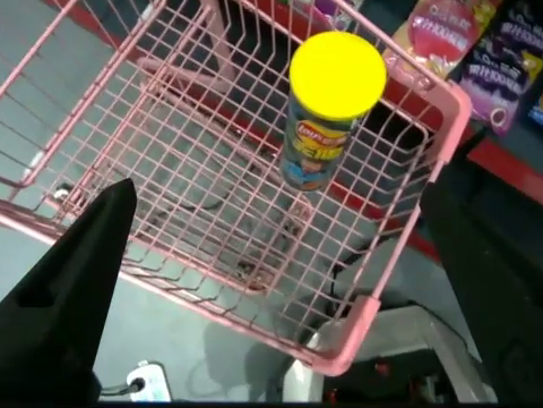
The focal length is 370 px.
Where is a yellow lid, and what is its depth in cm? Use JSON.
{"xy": [337, 71], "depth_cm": 26.8}
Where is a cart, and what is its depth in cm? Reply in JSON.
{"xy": [63, 95], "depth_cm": 112.0}
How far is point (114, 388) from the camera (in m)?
0.976
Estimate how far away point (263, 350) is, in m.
1.019
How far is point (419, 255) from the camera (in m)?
1.077
